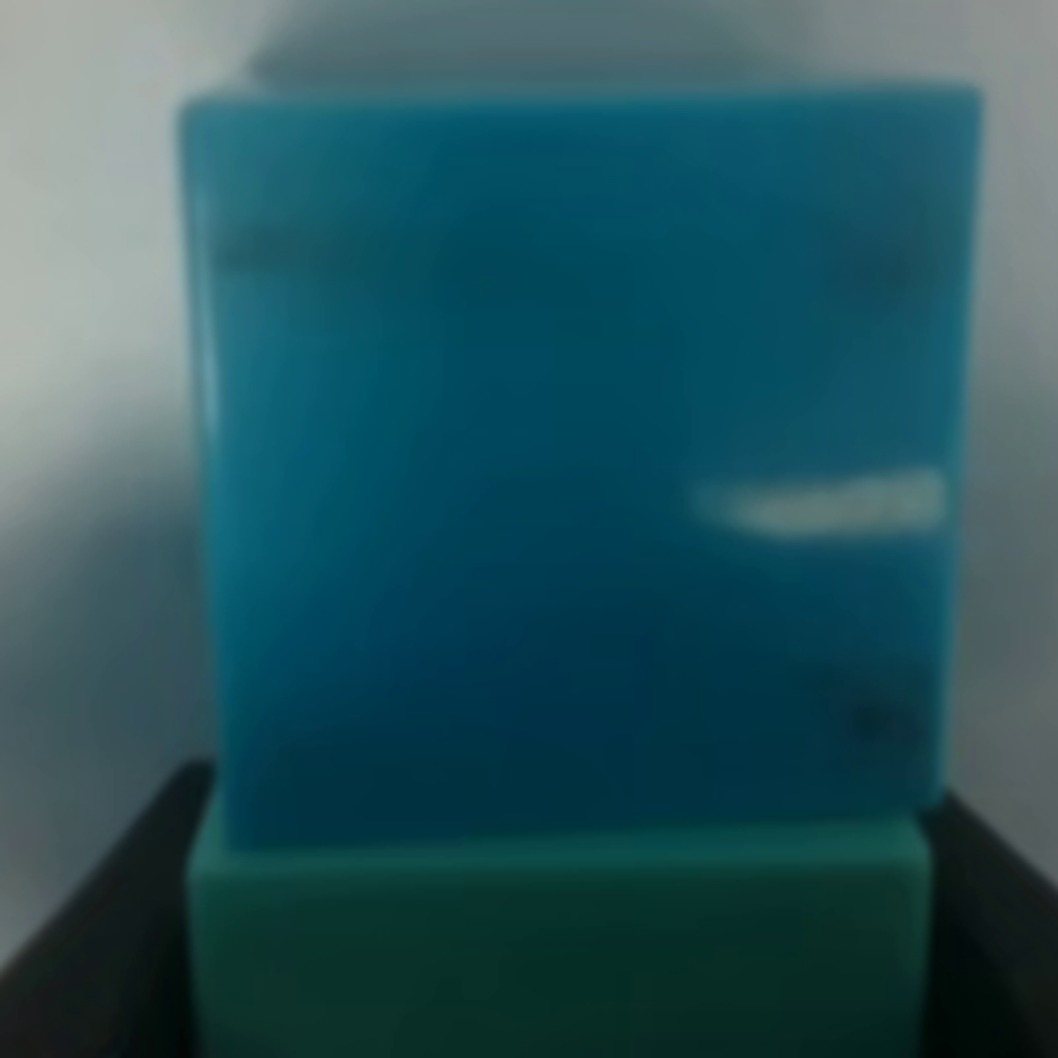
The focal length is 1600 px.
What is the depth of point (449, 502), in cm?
8.7
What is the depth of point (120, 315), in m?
0.121
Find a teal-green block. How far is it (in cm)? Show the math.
Position in the image: (558, 940)
Edge pixels: (191, 928), (927, 928)
Span in the image = 927 - 191 = 736 px
Actual span ≈ 4.2 cm
Distance = focal length × actual span / span in the image = 1600 × 4.2 / 736 = 9.1 cm
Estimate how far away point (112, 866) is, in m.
0.109
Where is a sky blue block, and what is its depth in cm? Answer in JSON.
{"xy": [571, 465], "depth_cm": 8.6}
